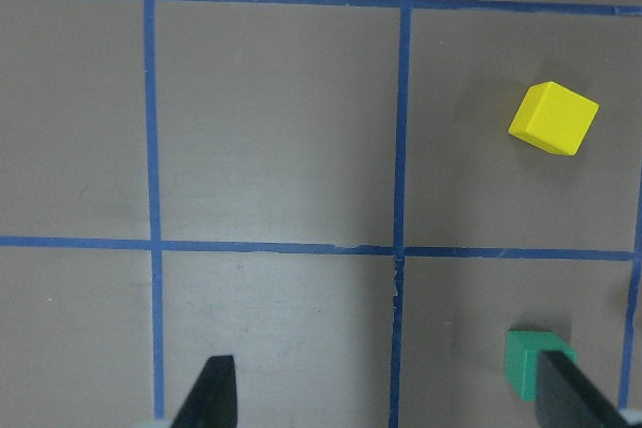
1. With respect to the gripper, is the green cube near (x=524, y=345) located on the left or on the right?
right
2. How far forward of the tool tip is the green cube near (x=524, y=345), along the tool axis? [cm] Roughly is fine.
30
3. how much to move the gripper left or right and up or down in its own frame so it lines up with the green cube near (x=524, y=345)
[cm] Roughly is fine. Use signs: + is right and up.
[16, -13]
